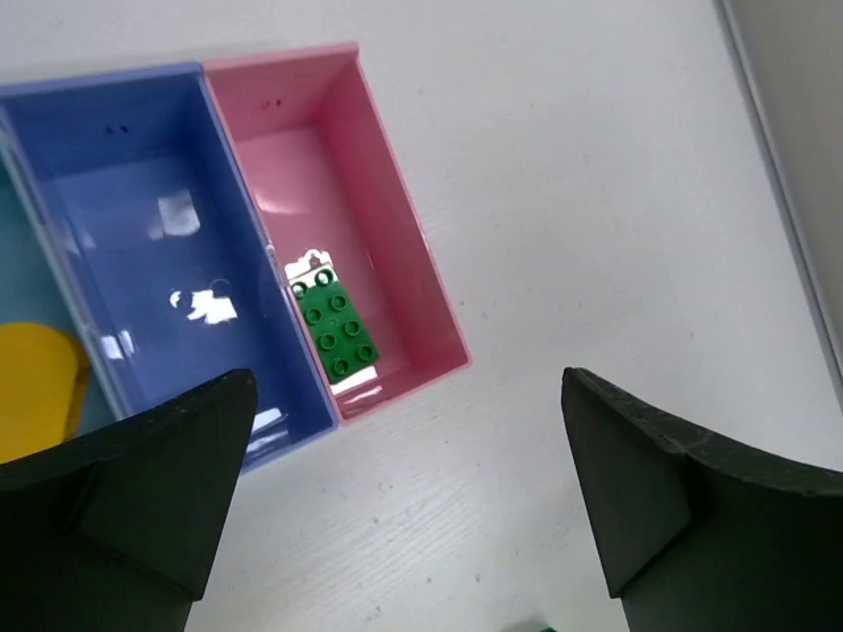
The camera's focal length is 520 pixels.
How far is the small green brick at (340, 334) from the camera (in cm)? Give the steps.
Actual size ≈ 5.6 cm
Edges: (316, 280), (356, 371)
Apparent size = sqrt((356 - 316)^2 + (371 - 280)^2) = 99 px
Depth = focal length * actual size / apparent size = 520 * 5.6 / 99 = 29.4 cm
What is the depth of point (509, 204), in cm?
36.6
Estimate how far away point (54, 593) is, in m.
0.072
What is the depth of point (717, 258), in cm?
46.1
